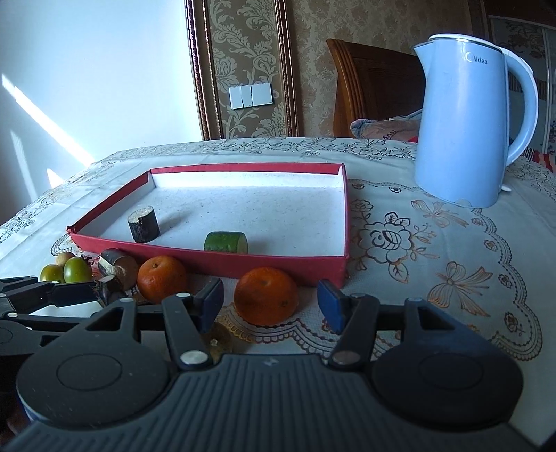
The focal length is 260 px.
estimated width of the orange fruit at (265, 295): 0.04 m
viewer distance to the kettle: 0.26 m
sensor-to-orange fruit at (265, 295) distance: 0.16 m
